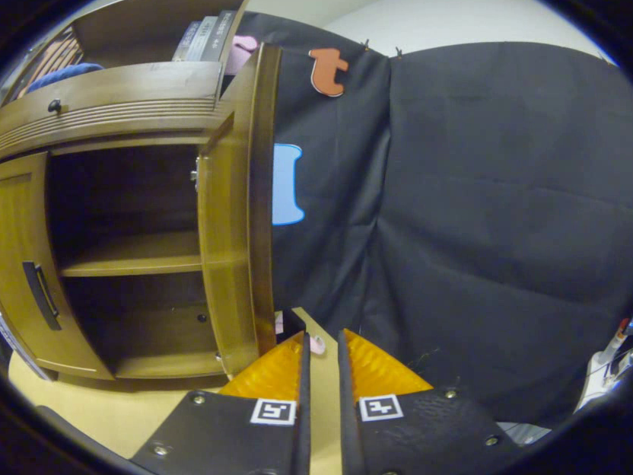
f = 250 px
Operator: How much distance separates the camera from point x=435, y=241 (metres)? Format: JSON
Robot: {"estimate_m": 0.784}
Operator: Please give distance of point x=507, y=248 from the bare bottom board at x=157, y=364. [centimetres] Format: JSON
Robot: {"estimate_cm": 96.5}
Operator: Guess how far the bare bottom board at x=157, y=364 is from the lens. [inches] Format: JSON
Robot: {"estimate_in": 14.7}
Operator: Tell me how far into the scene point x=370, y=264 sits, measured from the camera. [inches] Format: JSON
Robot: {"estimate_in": 43.0}
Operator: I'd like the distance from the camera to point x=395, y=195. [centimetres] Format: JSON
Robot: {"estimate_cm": 92.2}
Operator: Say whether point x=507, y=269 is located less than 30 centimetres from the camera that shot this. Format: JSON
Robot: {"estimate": false}
